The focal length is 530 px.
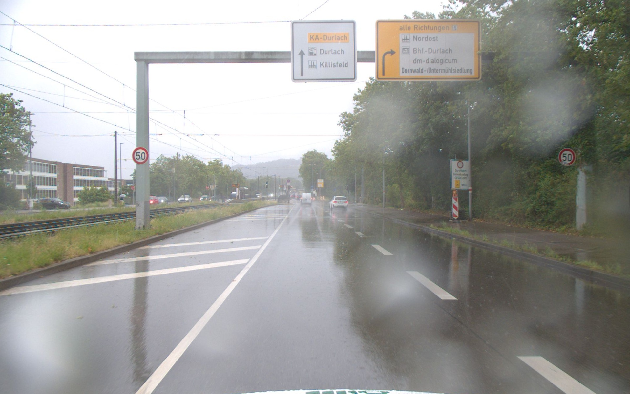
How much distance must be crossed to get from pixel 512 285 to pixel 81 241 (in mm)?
22102

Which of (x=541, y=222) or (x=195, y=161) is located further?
(x=541, y=222)

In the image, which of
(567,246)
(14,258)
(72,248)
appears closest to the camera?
(14,258)

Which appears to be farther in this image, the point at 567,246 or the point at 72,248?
the point at 567,246

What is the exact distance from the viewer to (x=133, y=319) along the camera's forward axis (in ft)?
60.8

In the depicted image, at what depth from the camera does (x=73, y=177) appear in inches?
702

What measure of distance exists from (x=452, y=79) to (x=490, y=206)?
1214cm

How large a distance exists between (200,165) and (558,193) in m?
14.2

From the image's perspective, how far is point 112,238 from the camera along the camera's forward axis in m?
14.7

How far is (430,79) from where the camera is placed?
60.1 feet

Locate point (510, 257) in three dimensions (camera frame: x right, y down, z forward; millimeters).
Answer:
(5662, 1817, 15748)

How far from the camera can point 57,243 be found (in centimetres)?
1298

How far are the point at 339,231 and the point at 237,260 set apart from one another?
22.5 feet

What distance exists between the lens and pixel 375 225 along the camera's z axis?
60.9 ft

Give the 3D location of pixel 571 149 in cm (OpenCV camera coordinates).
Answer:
(891, -150, 1876)

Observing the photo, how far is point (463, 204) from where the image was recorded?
34264 millimetres

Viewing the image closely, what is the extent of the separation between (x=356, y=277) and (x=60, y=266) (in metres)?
10.5

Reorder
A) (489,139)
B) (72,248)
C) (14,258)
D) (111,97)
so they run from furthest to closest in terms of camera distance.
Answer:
(489,139), (111,97), (72,248), (14,258)

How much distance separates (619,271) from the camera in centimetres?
1028

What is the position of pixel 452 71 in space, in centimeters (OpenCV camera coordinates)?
(458, -403, 1831)

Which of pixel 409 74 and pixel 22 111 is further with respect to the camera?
pixel 22 111

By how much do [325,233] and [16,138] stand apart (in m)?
47.8

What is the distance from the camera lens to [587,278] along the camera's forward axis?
11.2 meters
